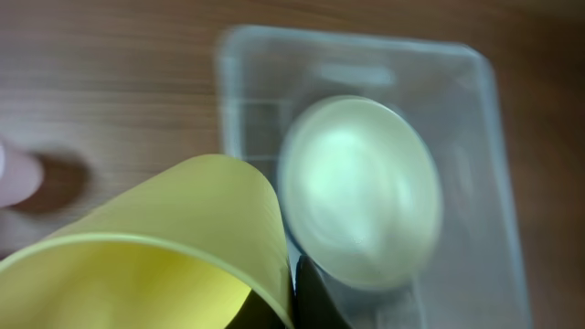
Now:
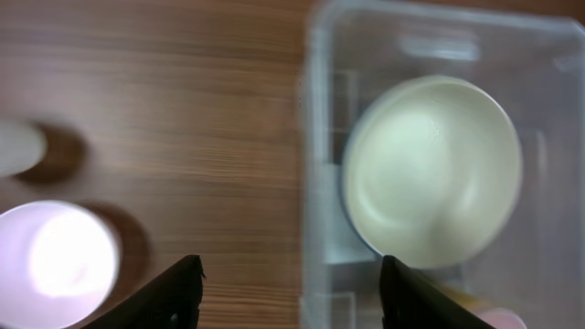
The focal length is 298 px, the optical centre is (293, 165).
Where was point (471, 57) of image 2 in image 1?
[387, 81]
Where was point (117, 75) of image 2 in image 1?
[27, 110]
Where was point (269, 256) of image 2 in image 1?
hidden
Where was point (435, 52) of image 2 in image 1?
[352, 77]
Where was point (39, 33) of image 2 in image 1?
out of view
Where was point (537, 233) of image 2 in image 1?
[476, 247]
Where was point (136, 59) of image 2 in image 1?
[51, 93]
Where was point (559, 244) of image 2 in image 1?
[499, 256]
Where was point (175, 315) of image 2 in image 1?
on the gripper
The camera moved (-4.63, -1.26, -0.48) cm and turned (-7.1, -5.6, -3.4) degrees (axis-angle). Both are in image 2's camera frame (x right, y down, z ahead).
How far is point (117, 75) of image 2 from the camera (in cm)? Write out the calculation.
Match in image 1: (27, 110)
Lens distortion: small
Without the rotation = (27, 110) rotated by (7.1, 5.6, 3.4) degrees = (72, 62)
Parallax in x = 72 - 117 = -45 px
Pixels from centre = 72 - 293 = -221 px
Depth = (focal length * move right - pixels from centre * move ahead) / parallax = (298 * (-4.63) - (-221) * (-0.48)) / (-45) = (-1379.74 - 106.08) / (-45) = -1485.82 / (-45) = 33.0 cm
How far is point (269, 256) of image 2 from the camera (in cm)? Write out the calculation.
Match in image 1: hidden, so can't triangulate
Estimated depth ~ 35.5 cm
